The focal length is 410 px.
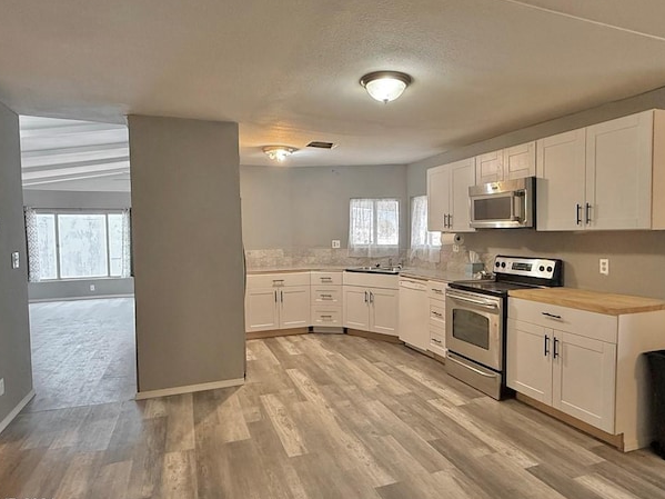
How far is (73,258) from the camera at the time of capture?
8937 millimetres

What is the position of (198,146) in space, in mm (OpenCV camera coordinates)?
(-1169, -898, 3581)

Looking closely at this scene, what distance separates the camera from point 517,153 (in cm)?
357

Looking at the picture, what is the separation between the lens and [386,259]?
19.4 ft

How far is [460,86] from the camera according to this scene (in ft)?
8.89

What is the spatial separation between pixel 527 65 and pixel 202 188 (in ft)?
8.71

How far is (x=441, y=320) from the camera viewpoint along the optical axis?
4.14 m

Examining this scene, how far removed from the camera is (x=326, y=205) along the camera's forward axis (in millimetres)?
6053

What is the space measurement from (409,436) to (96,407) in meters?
2.46

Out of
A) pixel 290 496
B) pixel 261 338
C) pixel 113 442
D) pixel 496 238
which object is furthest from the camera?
pixel 261 338

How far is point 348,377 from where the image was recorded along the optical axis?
12.6 ft

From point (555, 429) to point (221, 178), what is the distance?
327 centimetres

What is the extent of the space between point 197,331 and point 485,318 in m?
2.50

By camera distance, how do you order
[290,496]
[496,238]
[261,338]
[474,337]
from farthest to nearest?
[261,338], [496,238], [474,337], [290,496]

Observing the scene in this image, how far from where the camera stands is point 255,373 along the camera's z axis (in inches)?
157

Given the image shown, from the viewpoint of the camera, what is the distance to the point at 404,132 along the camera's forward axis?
400 cm

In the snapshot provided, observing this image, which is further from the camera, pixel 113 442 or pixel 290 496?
pixel 113 442

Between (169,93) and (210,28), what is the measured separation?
42.3 inches

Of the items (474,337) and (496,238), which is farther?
(496,238)

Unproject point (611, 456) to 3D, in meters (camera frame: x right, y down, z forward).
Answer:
(1.70, 1.26, 2.44)

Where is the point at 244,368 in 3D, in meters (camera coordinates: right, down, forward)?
(-0.81, 1.10, 3.78)

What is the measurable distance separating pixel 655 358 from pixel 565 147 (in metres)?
1.61

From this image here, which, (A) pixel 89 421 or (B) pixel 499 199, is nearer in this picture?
(A) pixel 89 421
